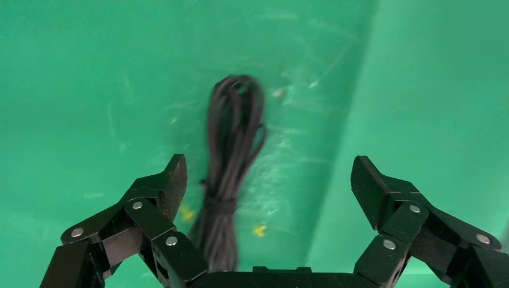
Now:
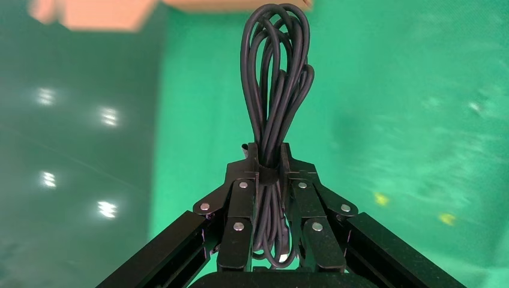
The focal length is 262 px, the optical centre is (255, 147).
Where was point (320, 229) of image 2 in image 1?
on the gripper
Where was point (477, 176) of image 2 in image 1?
[283, 178]
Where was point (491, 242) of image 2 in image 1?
[301, 250]
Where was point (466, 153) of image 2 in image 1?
[271, 152]
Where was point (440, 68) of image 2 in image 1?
[233, 42]
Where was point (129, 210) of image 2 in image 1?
out of view
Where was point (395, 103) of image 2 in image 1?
[187, 87]
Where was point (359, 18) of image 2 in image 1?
out of view
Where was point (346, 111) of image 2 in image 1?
[128, 98]
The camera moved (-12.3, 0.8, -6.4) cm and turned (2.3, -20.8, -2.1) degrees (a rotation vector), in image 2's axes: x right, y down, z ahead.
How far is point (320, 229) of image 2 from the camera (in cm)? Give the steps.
Match in image 1: it moves with the camera, so can't triangulate
Depth ≈ 9.2 cm
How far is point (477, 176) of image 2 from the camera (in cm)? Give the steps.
Match in image 1: (283, 178)
Lens distortion: small
With the camera's turn undone = (283, 178) rotated by (-2.3, 20.8, 2.1) degrees = (387, 196)
Shift in x = 387 - 477 = -90 px
Pixels from centre = 387 - 255 = 132 px
Depth = (focal length * move right - pixels from centre * move ahead) / shift = (262 * (-12.3) - 132 * (-6.4)) / (-90) = (-3222.6 - (-844.8)) / (-90) = -2377.8 / (-90) = 26.4 cm
